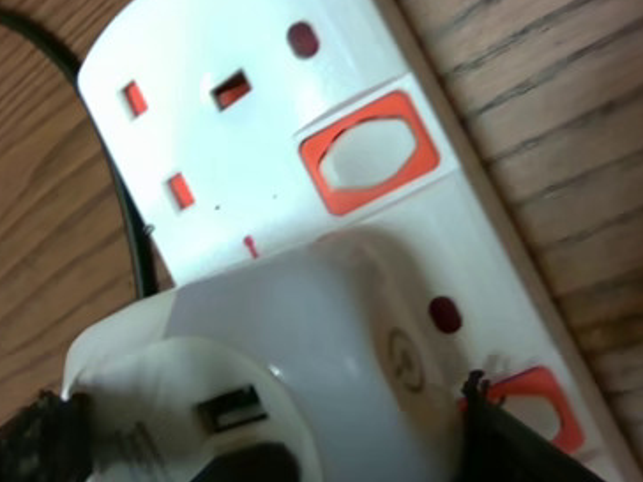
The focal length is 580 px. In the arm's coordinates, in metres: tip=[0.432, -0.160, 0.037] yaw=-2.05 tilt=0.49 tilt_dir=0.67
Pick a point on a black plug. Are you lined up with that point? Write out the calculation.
Black plug: pixel (225, 477)
Going straight down, the gripper lands at: (278, 428)
Error right in the picture ≈ 0.003 m
Error up in the picture ≈ 0.005 m (measured parallel to the ground, though from here the point appears below the landing spot)
Picture right, in the arm's axes = (cos(yaw), sin(yaw)) = (cos(-2.05), sin(-2.05)) = (-0.461, -0.887)
Picture up, in the arm's axes = (-sin(yaw), cos(yaw)) = (0.887, -0.461)
Move = error right × picture right + error up × picture up = 0.003 × (-0.461, -0.887) + 0.005 × (0.887, -0.461) = (0.003, -0.005) m
Goal = tip + move = (0.432, -0.160) + (0.003, -0.005) = (0.435, -0.165) m
Length of the move = √(0.003² + (-0.005)²) = 0.006 m
Lined up (within 0.02 m)? 0.006 < 0.02, so yes
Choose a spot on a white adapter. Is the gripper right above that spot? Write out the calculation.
White adapter: pixel (267, 380)
Going straight down, the gripper lands at: (278, 428)
Error right in the picture ≈ 0.005 m
Error up in the picture ≈ 0.016 m
Picture right, in the arm's axes = (cos(yaw), sin(yaw)) = (cos(-2.05), sin(-2.05)) = (-0.461, -0.887)
Picture up, in the arm's axes = (-sin(yaw), cos(yaw)) = (0.887, -0.461)
Move = error right × picture right + error up × picture up = 0.005 × (-0.461, -0.887) + 0.016 × (0.887, -0.461) = (0.012, -0.012) m
Goal = tip + move = (0.432, -0.160) + (0.012, -0.012) = (0.444, -0.172) m
Length of the move = √(0.012² + (-0.012)²) = 0.017 m
Lined up (within 0.02 m)? 0.017 < 0.02, so yes
